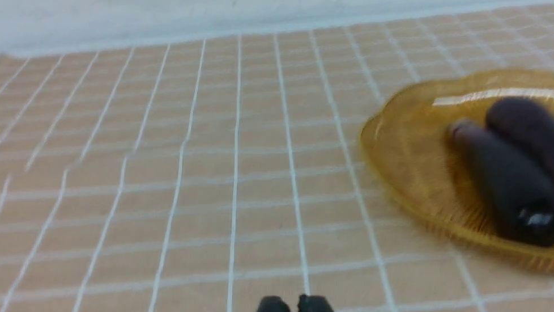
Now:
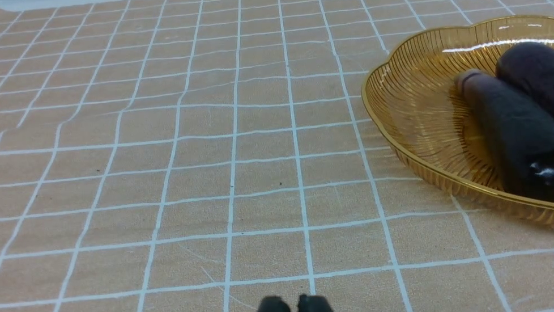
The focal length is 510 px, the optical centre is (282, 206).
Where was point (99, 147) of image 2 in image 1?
[104, 191]
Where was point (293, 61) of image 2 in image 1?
[291, 109]
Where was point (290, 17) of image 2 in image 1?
[288, 66]
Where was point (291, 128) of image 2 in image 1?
[290, 173]
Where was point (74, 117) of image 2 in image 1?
[80, 161]
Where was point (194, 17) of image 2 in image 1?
[195, 66]
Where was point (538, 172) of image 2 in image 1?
[527, 219]
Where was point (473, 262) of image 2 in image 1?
[468, 305]
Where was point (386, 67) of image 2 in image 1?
[381, 116]
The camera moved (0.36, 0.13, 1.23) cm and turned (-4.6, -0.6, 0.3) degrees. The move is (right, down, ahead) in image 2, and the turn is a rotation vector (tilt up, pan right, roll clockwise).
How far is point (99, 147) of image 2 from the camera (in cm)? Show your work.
In image 1: (104, 191)
Lens distortion: small
With the camera's turn undone = (104, 191) rotated by (4.6, 0.6, -0.3) degrees = (109, 151)
Disparity in x = 109 - 99 = 10 px
Pixels from centre = 109 - 282 = -173 px
Depth = (focal length · move right - pixels from centre · move ahead) / disparity = (510 · 0.36 - (-173) · 1.23) / 10 = (183.6 - (-212.79)) / 10 = 396.39 / 10 = 39.6 cm
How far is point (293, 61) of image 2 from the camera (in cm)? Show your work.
In image 1: (291, 109)
Lens distortion: small
With the camera's turn undone = (291, 109) rotated by (4.6, 0.6, -0.3) degrees = (296, 66)
Disparity in y = 66 - 61 = 5 px, too small to triangulate
Estimated depth ≈ 49.1 cm
